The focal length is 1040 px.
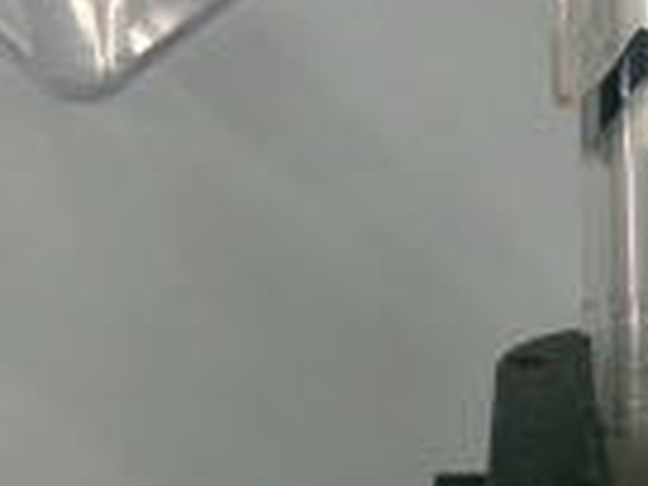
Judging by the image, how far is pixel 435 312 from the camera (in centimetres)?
19.1

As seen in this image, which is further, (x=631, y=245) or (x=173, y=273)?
(x=173, y=273)

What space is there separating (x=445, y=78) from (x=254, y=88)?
0.037 meters

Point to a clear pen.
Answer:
(640, 197)

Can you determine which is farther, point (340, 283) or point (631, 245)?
point (340, 283)

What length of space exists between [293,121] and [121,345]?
0.052 m

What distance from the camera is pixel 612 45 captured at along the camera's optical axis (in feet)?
0.291

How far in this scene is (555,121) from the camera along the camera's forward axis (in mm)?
211

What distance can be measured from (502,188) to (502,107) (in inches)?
0.71

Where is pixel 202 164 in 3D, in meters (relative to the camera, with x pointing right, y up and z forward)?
(-0.020, 0.013, 0.194)

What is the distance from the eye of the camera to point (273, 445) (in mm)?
176

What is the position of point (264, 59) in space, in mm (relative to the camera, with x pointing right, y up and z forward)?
(-10, 34, 205)

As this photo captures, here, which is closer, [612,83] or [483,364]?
[612,83]

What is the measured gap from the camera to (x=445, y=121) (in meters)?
0.206

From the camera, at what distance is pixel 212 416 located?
17.7cm

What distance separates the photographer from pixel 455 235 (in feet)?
0.647

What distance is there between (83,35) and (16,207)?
35mm

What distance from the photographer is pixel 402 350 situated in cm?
18.7
